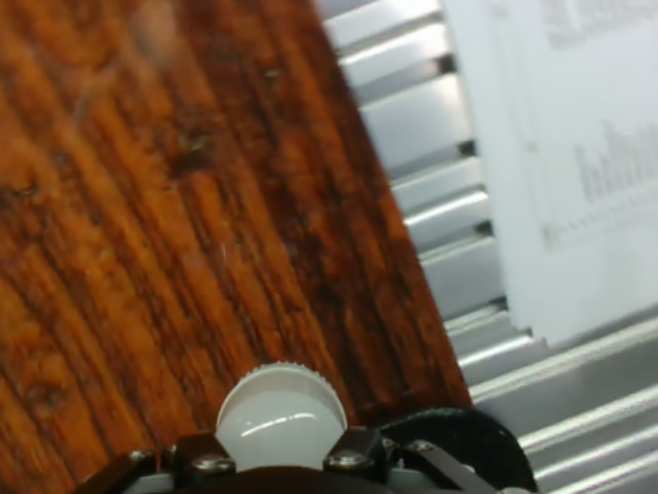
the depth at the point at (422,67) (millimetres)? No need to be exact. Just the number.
318
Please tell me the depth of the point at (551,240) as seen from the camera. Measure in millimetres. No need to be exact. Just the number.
352
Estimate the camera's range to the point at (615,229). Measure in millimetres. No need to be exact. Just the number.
356
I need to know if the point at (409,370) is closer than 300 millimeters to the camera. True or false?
false
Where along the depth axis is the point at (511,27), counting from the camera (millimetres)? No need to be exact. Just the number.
319
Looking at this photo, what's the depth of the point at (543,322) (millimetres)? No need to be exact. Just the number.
366
